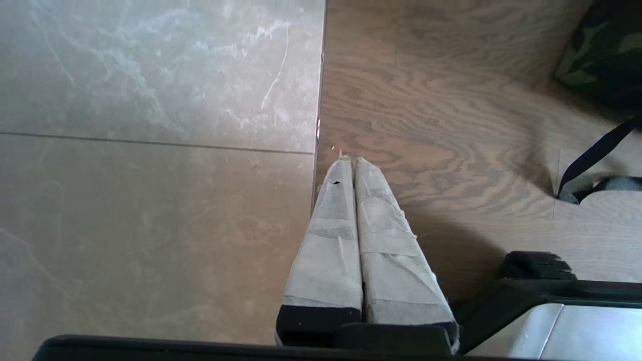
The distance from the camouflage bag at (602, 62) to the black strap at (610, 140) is 13 cm.
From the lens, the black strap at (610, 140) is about 52 cm away.
